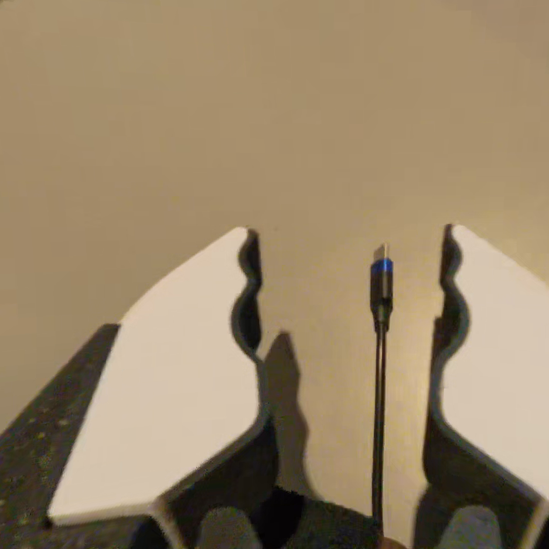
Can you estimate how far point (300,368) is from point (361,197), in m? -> approximately 0.080m
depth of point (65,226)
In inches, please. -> approximately 10.0in
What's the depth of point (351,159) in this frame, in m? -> approximately 0.217m
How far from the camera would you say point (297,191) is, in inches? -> approximately 8.6in
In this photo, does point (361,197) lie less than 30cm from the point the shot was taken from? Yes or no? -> yes
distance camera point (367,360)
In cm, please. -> approximately 17.5cm
